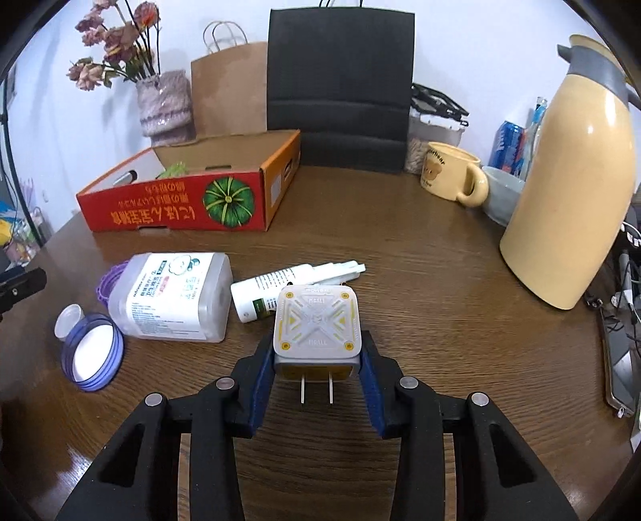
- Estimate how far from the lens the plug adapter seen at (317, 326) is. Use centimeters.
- ~10.6 centimeters
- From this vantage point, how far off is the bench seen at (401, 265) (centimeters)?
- ~21.8 centimeters
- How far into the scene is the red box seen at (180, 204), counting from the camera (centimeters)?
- ~23.1 centimeters
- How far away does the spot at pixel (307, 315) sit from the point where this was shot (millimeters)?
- ~110 millimeters
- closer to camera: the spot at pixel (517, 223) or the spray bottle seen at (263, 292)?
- the spray bottle seen at (263, 292)
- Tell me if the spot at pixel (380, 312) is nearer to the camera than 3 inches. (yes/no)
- no
